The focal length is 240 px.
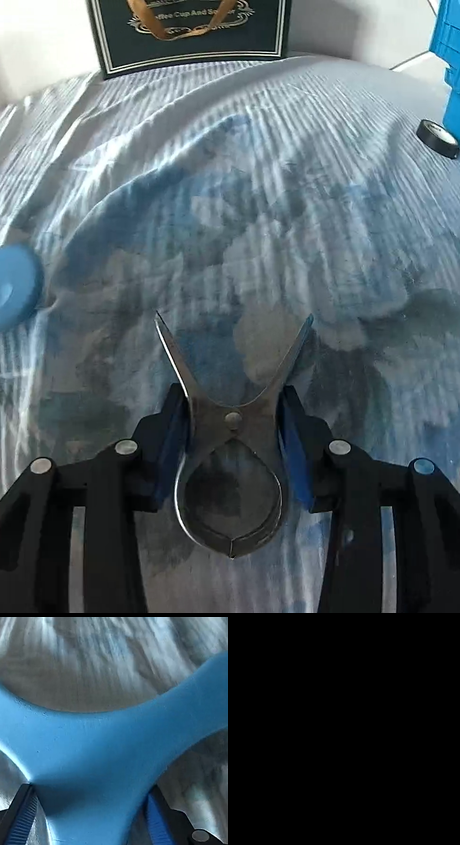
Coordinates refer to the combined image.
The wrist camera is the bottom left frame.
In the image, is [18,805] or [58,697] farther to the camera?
[58,697]

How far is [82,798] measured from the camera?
11.0 centimetres

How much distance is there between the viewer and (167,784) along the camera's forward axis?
13.2 cm

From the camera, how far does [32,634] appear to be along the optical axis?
0.192 meters

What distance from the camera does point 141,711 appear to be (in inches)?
4.92

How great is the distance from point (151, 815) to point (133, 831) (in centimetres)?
2.1

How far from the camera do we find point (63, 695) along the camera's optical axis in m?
0.159

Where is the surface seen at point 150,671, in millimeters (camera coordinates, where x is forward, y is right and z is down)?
(173, 27, -44)

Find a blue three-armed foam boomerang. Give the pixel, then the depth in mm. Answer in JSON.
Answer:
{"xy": [94, 734], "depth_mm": 120}

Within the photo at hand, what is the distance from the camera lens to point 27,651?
0.181 metres

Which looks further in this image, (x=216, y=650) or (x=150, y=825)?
(x=216, y=650)

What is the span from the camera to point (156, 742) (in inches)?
4.72

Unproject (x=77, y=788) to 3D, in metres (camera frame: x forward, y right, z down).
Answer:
(0.111, -0.017, 0.028)

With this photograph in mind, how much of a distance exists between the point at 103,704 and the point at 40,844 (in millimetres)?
95

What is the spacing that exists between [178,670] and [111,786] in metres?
0.107

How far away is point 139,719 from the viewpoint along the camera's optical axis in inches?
4.86

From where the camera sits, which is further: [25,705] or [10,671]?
[10,671]

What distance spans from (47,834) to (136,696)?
0.104 meters
